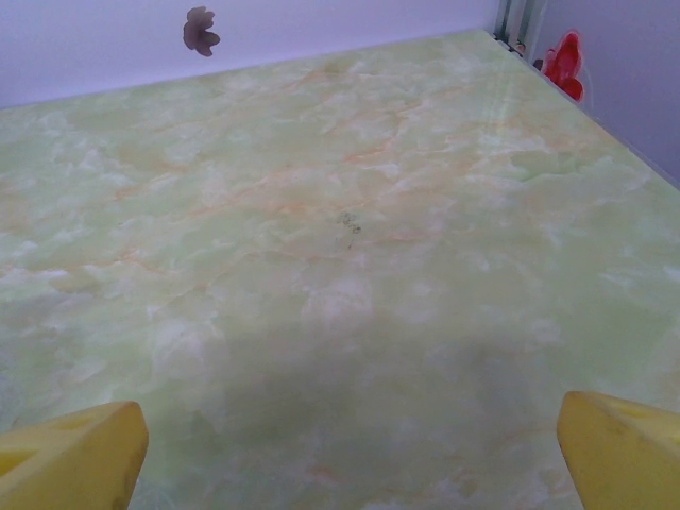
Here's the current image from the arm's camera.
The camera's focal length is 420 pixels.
For the spot at (436, 407) and the spot at (206, 230), which is farther from the camera?
the spot at (206, 230)
Checking: how far is the spot at (448, 135) from my camera right now (centimeters)?
28 cm
What is the distance between the spot at (206, 230) and the spot at (436, 407), measured point to point (centimeters)?
15 cm
Which of the spot at (310, 434) and the spot at (282, 248) is at the front, depth-wise?
the spot at (310, 434)
